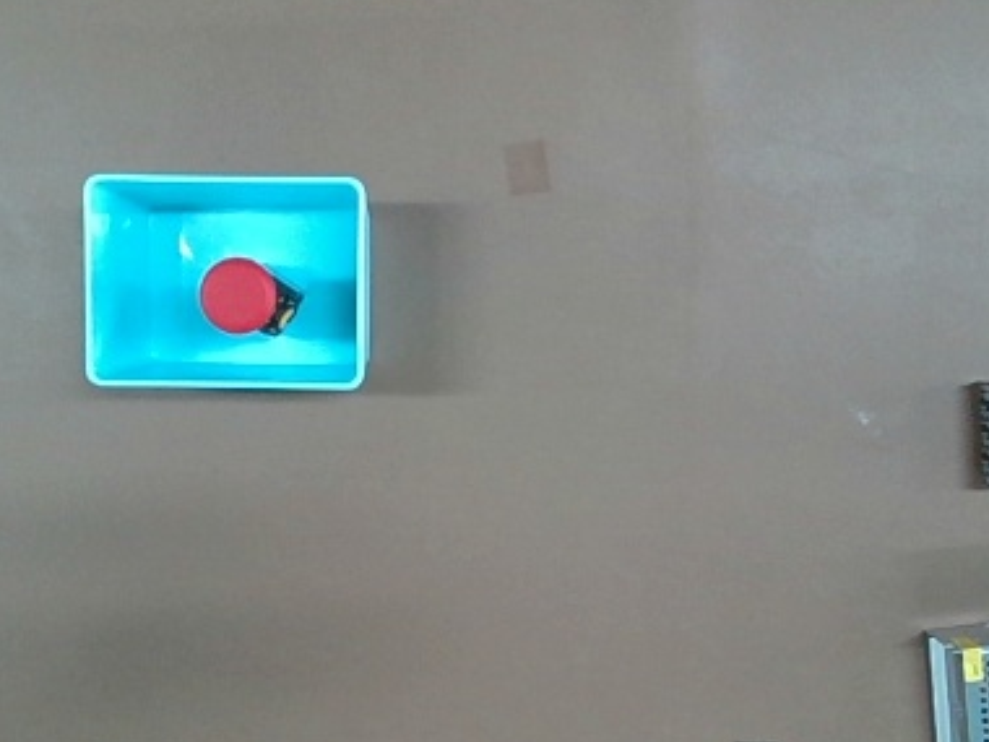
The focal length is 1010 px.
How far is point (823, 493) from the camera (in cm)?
59.5
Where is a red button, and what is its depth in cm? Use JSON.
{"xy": [238, 290], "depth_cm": 50.7}
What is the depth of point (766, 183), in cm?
58.2
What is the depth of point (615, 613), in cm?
59.9
